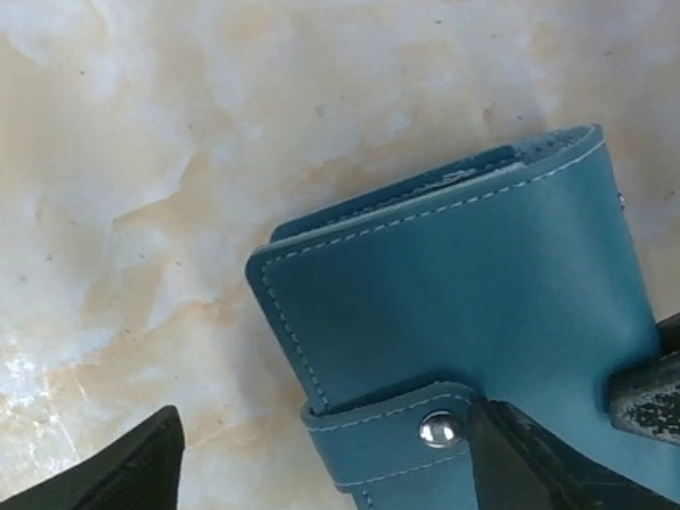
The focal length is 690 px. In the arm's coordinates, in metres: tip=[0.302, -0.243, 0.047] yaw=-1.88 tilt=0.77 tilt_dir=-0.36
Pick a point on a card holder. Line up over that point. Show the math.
Card holder: at (451, 290)
Going straight down, the gripper lands at: (336, 414)
Error right in the image ≈ 0.022 m
Error up in the image ≈ 0.028 m
Image right, in the arm's axes = (cos(yaw), sin(yaw)) = (cos(-1.88), sin(-1.88)) = (-0.304, -0.953)
Image up, in the arm's axes = (-sin(yaw), cos(yaw)) = (0.953, -0.304)
Move = error right × image right + error up × image up = 0.022 × (-0.304, -0.953) + 0.028 × (0.953, -0.304) = (0.020, -0.029) m
Goal = tip + move = (0.302, -0.243) + (0.020, -0.029) = (0.322, -0.272) m
Distance to move = √(0.020² + (-0.029)²) = 0.035 m
Already lined up (within 0.02 m)? 0.035 ≥ 0.02, so no
